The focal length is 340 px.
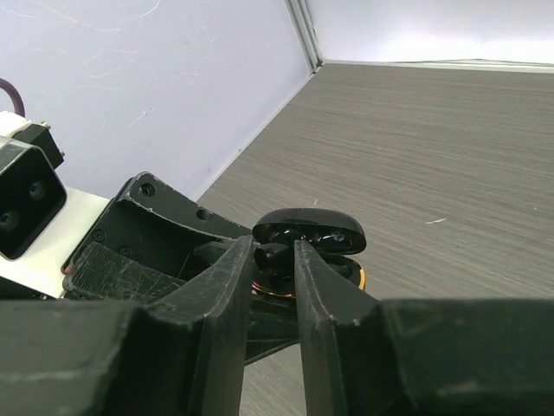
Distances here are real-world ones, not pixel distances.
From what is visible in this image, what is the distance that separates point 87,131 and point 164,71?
0.174 m

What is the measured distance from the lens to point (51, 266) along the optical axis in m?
0.163

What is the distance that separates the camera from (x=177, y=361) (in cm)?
5.2

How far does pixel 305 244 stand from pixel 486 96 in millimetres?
560

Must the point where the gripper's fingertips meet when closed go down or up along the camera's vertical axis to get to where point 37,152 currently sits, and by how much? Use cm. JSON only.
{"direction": "up", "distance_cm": 4.3}

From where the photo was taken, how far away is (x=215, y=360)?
7.0 centimetres

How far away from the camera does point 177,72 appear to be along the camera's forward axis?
641 mm

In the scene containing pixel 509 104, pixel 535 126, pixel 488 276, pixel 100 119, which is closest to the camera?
pixel 488 276

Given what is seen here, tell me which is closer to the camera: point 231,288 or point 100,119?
point 231,288

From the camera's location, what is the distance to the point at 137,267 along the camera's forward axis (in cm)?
16.0

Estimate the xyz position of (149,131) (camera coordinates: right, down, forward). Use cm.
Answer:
(-24.4, -14.4, 64.0)

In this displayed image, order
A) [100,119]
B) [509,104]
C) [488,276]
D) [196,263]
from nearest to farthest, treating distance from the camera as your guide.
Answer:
[196,263] → [488,276] → [509,104] → [100,119]

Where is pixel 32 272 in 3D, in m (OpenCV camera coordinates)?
(-0.117, 0.031, 0.160)

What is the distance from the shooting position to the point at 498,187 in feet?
1.455

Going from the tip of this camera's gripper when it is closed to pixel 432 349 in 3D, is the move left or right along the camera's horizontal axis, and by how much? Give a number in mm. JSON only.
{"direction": "right", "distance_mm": 17}

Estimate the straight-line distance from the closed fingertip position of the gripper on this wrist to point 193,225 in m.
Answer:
0.055

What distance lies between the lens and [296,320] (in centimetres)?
15.7

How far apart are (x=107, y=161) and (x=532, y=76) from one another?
725 mm

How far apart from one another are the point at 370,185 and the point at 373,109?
18.5cm

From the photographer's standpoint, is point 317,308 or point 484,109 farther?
point 484,109

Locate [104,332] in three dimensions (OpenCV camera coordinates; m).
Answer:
(-0.017, 0.012, 0.033)

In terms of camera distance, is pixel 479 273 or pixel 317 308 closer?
pixel 317 308

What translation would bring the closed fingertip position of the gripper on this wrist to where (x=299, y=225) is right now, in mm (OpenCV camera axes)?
(13, -10, 5)

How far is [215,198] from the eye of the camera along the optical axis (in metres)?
0.664

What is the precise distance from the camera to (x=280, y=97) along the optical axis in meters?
0.843

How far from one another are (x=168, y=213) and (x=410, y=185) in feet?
1.348

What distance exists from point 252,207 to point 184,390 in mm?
549
